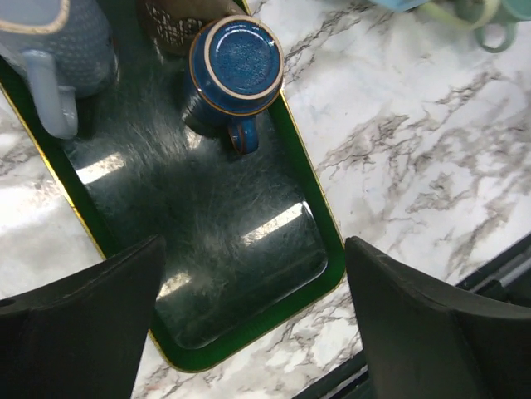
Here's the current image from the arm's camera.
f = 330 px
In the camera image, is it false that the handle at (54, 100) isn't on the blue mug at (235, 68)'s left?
yes
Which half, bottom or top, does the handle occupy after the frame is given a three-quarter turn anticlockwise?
top
